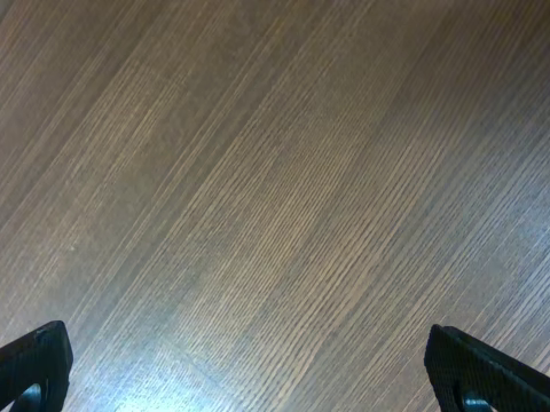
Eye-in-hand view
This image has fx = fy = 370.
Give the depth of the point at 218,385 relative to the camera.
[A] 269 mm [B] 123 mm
[A]
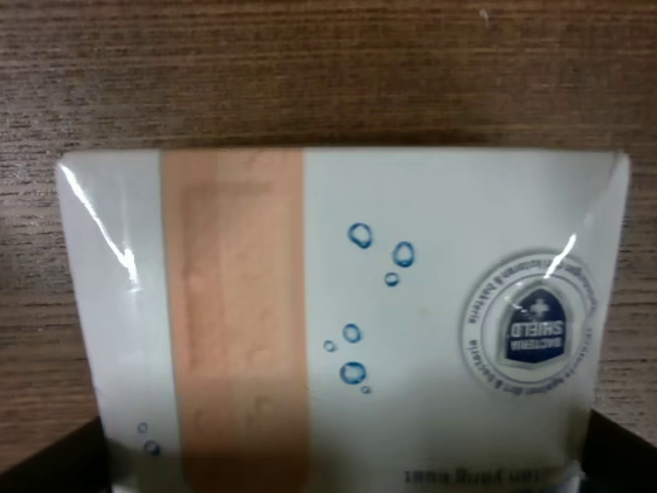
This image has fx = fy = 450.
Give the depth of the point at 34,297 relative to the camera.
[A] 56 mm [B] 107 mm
[B]
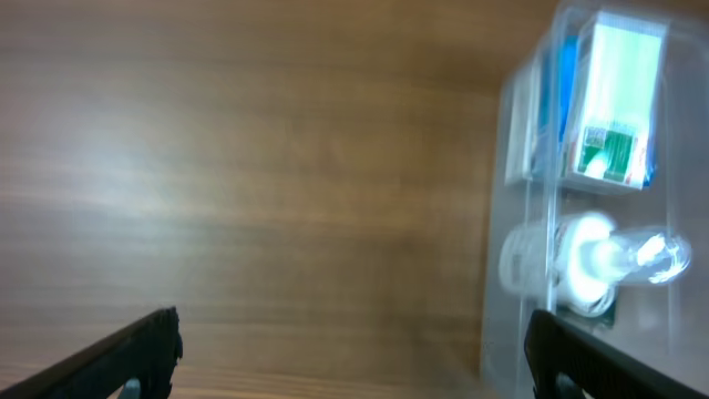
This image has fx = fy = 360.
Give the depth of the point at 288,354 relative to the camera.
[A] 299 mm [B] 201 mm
[A]
